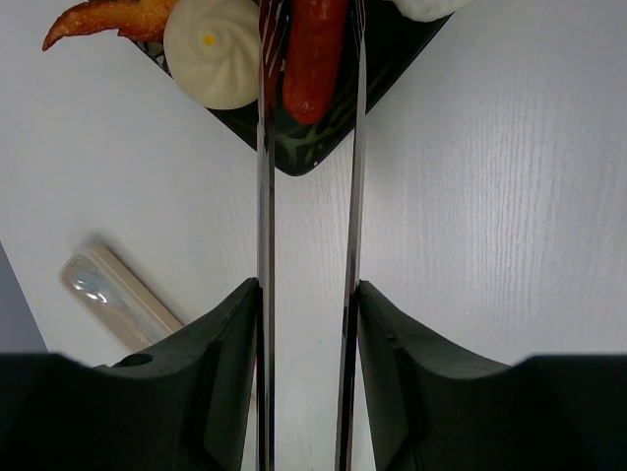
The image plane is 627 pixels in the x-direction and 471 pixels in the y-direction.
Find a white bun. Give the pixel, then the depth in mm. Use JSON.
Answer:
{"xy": [211, 53], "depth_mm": 187}

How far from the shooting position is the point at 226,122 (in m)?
0.23

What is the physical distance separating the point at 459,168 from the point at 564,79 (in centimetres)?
6.6

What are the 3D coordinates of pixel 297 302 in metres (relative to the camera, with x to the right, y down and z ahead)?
(-0.012, 0.051, 0.289)

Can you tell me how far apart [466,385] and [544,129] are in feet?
0.67

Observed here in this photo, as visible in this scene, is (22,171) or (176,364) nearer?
(176,364)

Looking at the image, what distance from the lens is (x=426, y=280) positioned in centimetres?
25.3

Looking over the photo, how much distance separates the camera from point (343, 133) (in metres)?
0.21

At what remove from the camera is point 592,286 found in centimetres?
22.5

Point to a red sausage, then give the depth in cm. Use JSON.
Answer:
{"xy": [314, 48], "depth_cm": 18.7}

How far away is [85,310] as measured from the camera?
0.33 meters

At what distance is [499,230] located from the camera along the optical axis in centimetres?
22.8

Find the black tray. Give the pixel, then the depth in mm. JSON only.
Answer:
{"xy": [304, 147], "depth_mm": 222}

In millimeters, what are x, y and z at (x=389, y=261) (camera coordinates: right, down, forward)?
(51, 17, 256)

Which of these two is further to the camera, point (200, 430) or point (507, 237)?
point (507, 237)

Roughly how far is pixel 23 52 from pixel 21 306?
0.26m

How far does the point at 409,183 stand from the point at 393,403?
6.63 inches

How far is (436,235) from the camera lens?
0.24 meters

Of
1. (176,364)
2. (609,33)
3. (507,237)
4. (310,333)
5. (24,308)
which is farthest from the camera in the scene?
(24,308)

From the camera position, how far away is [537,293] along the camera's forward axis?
23.6 cm
